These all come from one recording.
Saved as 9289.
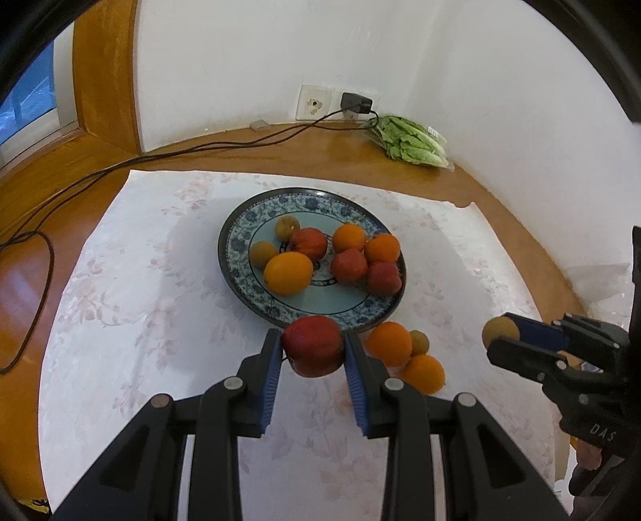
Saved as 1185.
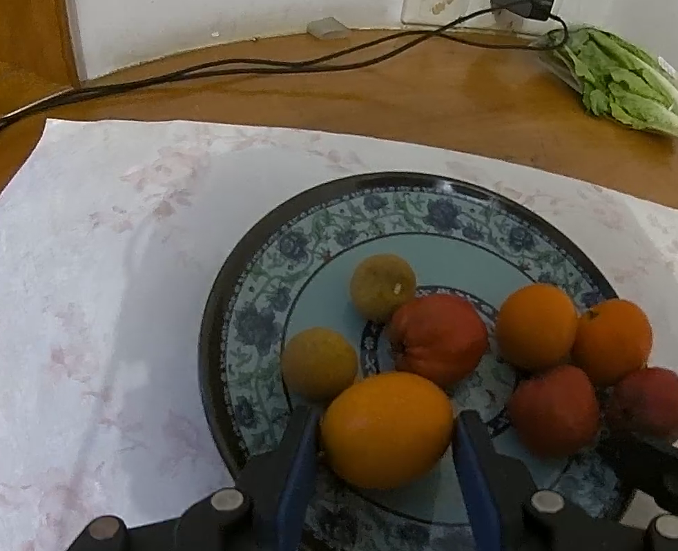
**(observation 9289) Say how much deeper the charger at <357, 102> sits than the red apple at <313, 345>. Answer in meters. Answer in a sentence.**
The charger at <357, 102> sits 0.344 meters further back.

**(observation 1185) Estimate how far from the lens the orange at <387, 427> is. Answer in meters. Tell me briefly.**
Roughly 0.103 meters.

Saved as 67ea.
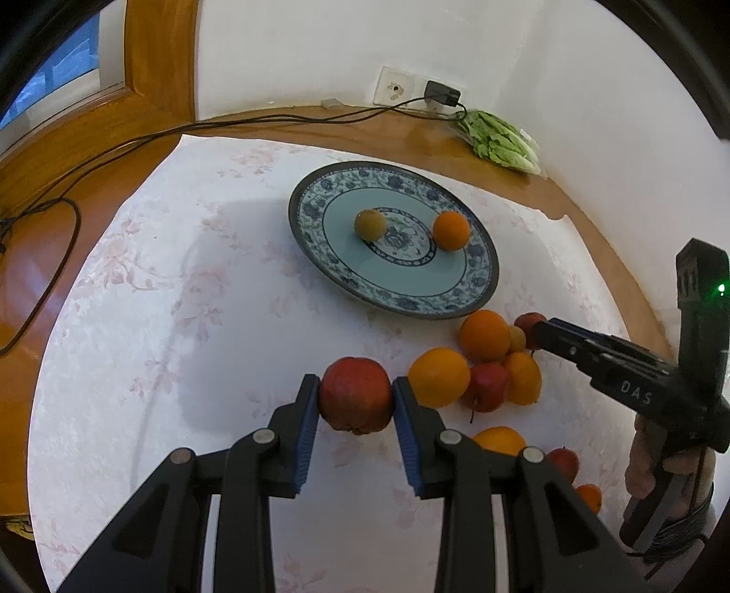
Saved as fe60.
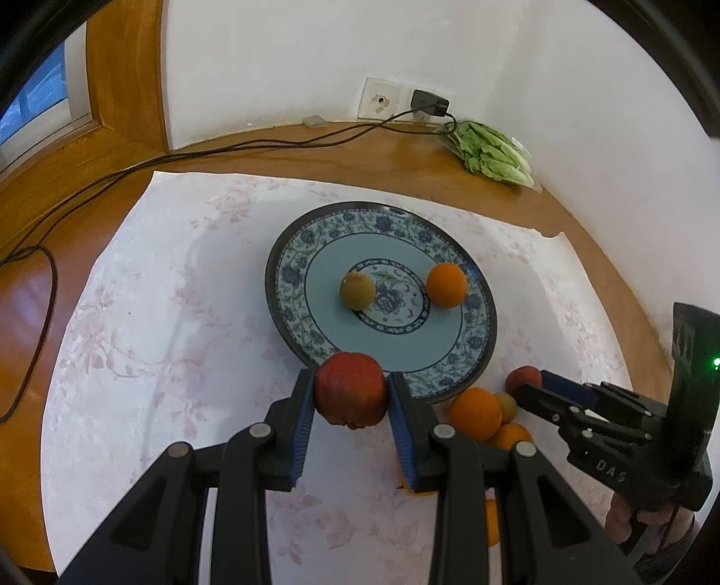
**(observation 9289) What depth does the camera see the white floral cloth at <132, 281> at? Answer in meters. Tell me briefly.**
About 0.177 meters from the camera.

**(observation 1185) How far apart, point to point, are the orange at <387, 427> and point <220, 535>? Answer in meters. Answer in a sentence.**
It comes to 0.052 meters.

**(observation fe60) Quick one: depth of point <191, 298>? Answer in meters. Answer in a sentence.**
The camera is 0.170 meters from point <191, 298>.

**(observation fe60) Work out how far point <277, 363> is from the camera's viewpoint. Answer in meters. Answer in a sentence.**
It's roughly 0.161 meters from the lens.

